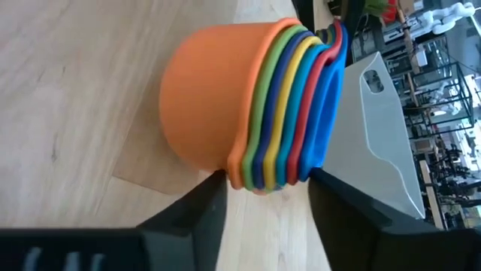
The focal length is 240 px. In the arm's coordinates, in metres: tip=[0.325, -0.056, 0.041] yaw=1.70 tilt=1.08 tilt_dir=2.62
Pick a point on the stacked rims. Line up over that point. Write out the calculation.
Stacked rims: pixel (285, 143)
Spot straight below the gripper: (264, 178)
Error right in the picture: about -0.015 m (measured in the arm's xy plane; from this camera angle, the point appears right of the landing spot)
Error up in the picture: about 0.007 m
Picture right, in the arm's axes = (cos(yaw), sin(yaw)) = (cos(1.70), sin(1.70)) = (-0.129, 0.992)
Picture up, in the arm's axes = (-sin(yaw), cos(yaw)) = (-0.992, -0.129)
Move = error right * picture right + error up * picture up = -0.015 * (-0.129, 0.992) + 0.007 * (-0.992, -0.129) = (-0.005, -0.016) m
Target = tip + move = (0.325, -0.056) + (-0.005, -0.016) = (0.320, -0.072) m
Distance to move = sqrt((-0.005)^2 + (-0.016)^2) = 0.017 m
Lined up before moving (within 0.02 m)? 0.017 < 0.02, so yes
